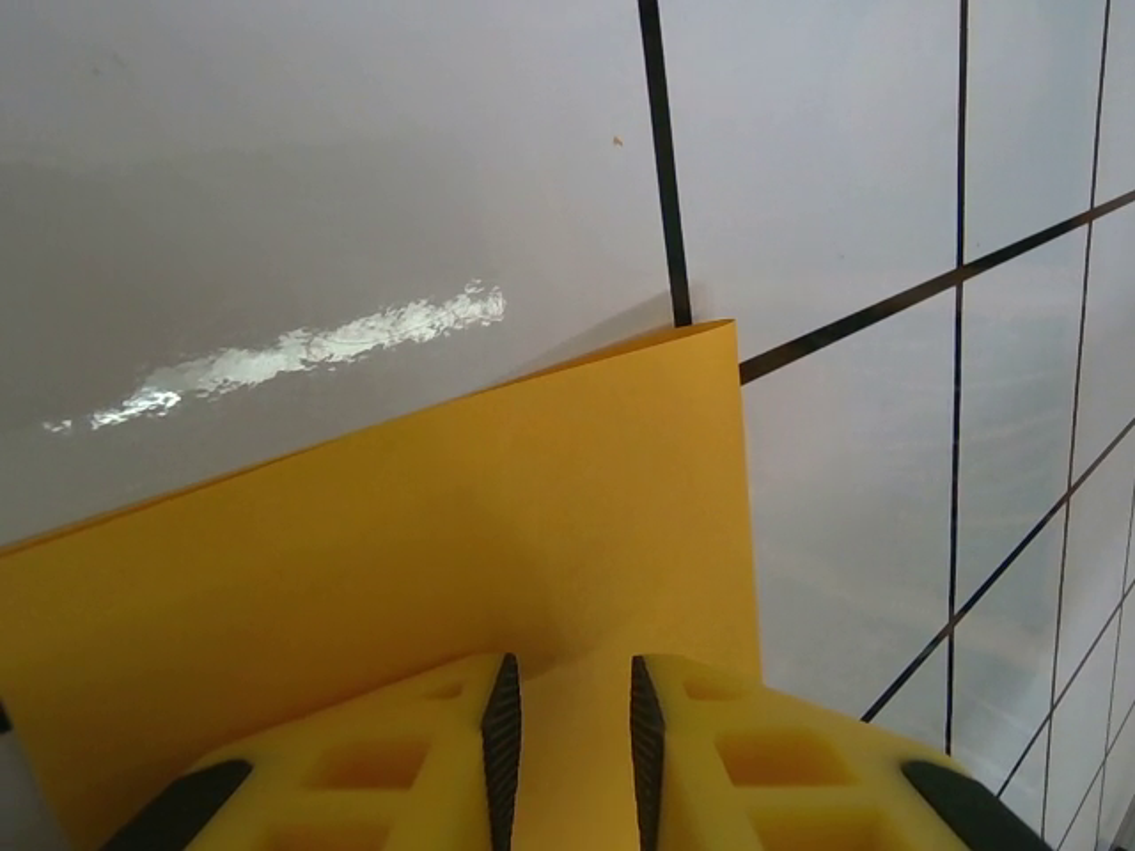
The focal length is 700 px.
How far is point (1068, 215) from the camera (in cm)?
21.1
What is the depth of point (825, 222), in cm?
12.8
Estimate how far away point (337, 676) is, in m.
0.077
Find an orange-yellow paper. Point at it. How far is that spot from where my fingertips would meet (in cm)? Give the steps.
Where the fingertips would meet: at (574, 685), depth ≈ 9.4 cm
Orange-yellow paper: at (554, 518), depth ≈ 9.4 cm
Ahead = object depth − fingertip depth = 9.4 − 9.4 = 0.0 cm
Right of the fingertips ≈ -0.3 cm
Down from the fingertips ≈ -2.2 cm
Distance = √(ahead² + right² + down²) = √(0.0² + (-0.3)² + (-2.2)²) = 2.2 cm
